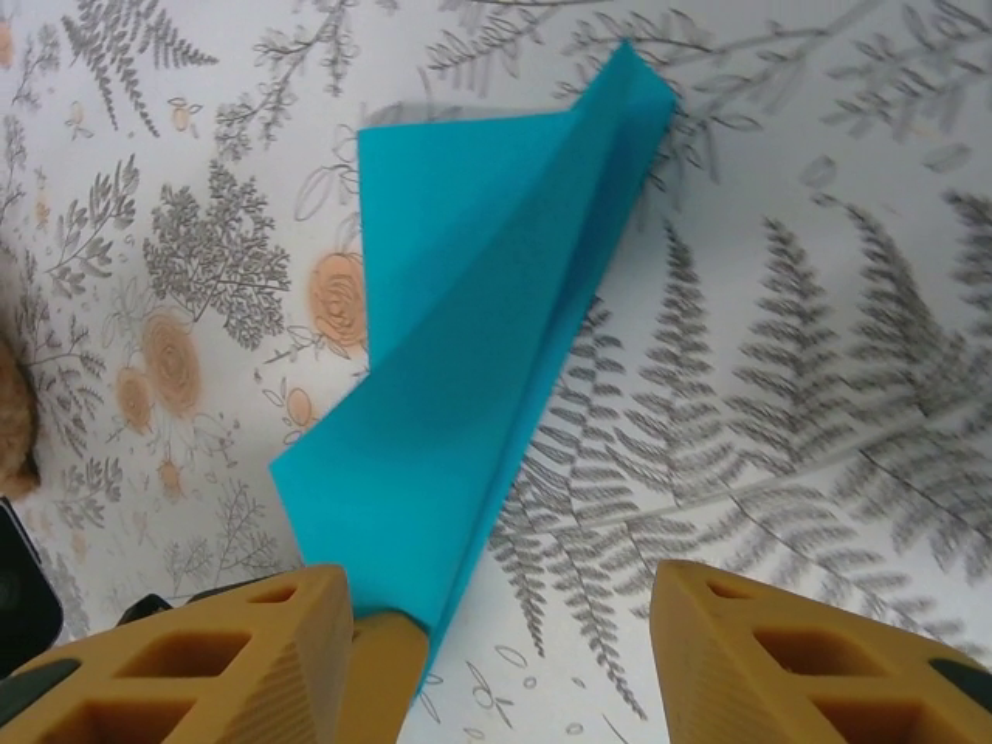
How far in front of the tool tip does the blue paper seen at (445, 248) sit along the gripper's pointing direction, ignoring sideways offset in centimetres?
~7.4 centimetres

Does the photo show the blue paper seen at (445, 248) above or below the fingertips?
above

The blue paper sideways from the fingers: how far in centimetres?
left 1.3 centimetres

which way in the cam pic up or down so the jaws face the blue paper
up

